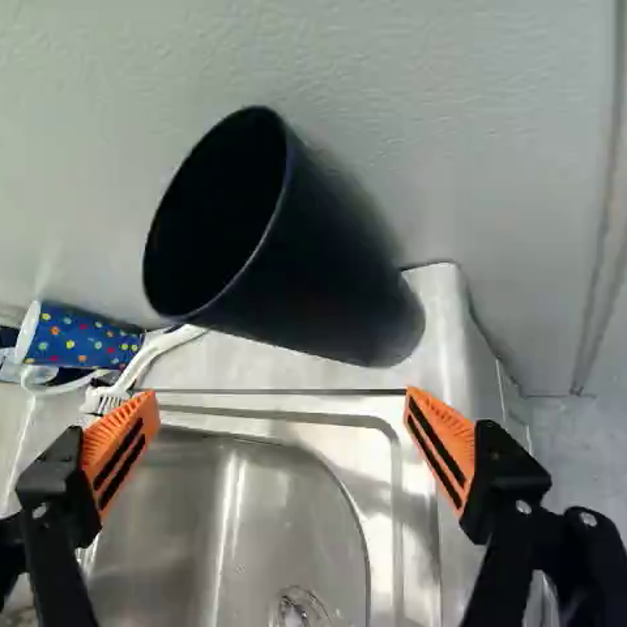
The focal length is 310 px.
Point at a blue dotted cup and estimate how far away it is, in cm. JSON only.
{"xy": [58, 336], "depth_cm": 40.4}
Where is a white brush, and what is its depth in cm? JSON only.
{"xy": [103, 399], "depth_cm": 43.6}
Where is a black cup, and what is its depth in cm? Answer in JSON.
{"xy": [263, 255], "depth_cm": 9.3}
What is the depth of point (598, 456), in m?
0.708
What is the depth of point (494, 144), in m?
0.134
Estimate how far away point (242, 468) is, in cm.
54.7
